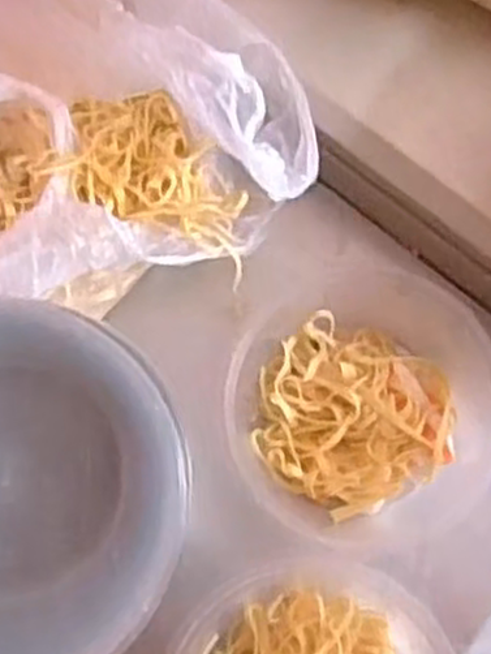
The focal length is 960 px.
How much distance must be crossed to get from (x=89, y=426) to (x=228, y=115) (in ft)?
0.56

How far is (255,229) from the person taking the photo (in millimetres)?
556

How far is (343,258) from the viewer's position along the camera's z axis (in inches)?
25.44

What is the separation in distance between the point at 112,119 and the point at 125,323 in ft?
0.44

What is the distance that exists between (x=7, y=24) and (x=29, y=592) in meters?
0.29

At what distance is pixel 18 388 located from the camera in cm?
48.1

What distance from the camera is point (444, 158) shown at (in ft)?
1.83

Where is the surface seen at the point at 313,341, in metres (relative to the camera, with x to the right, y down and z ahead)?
(0.042, 0.008, 0.592)

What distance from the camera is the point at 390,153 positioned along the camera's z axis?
1.862ft

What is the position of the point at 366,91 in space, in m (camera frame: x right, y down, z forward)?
(0.074, -0.145, 0.577)

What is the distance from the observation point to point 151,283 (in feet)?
2.09

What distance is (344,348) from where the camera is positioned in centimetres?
58.1

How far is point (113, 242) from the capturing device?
0.50 metres

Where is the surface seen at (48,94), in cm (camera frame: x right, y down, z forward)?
(-10.9, -13.0, 53.6)

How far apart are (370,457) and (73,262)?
0.687 ft

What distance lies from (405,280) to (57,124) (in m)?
0.25

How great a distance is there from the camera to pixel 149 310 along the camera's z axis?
63.5 cm

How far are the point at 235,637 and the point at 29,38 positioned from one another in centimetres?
35.5
